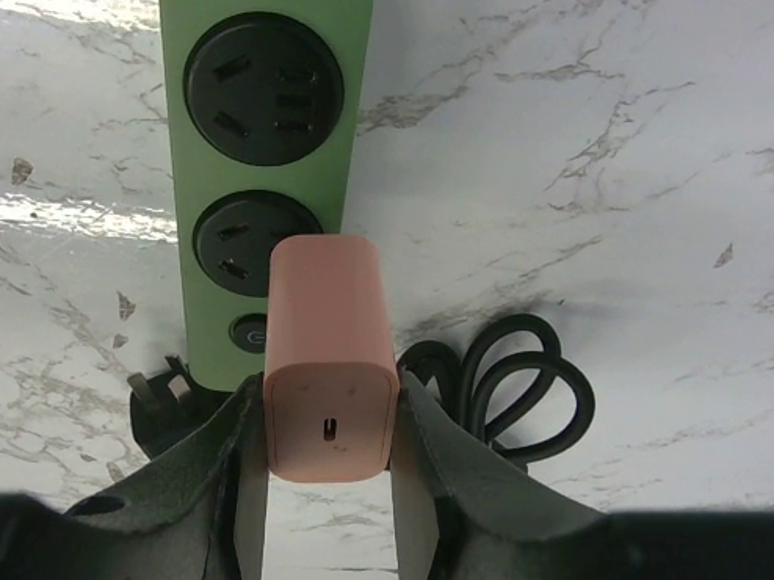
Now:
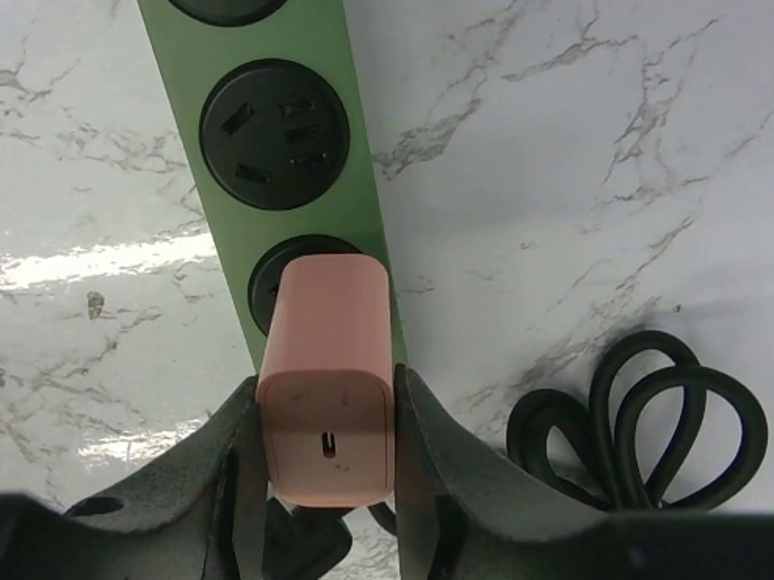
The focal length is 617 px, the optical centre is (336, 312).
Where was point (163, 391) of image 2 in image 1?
[77, 266]
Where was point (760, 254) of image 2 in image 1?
[640, 278]
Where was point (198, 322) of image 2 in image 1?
[129, 213]
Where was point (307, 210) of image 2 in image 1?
[277, 170]
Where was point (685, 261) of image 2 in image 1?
[582, 268]
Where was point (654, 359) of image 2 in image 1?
[527, 341]
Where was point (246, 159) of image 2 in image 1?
[232, 108]
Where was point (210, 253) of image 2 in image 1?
[159, 154]
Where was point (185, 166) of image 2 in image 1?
[155, 68]
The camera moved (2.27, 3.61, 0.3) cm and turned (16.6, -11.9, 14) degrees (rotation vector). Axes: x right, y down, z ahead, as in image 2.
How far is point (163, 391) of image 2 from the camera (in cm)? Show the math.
Match in image 1: (77, 266)
Lens distortion: small
Corrected for the turn = (77, 266) rotated by (-16.6, 11.9, -14) degrees = (229, 491)
Parallax in y = 491 - 391 = 100 px
Pixels from centre = 491 - 312 = 179 px
Depth = (focal length * move down - pixels from centre * move ahead) / parallax = (617 * 3.61 - 179 * 0.3) / 100 = (2227.37 - 53.7) / 100 = 2173.67 / 100 = 21.7 cm
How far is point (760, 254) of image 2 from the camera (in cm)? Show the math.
Match in image 1: (640, 278)
Lens distortion: small
Corrected for the turn = (640, 278) rotated by (-16.6, 11.9, -14) degrees = (826, 364)
Parallax in y = 364 - 254 = 110 px
Pixels from centre = 364 - 312 = 52 px
Depth = (focal length * move down - pixels from centre * move ahead) / parallax = (617 * 3.61 - 52 * 0.3) / 110 = (2227.37 - 15.6) / 110 = 2211.77 / 110 = 20.1 cm
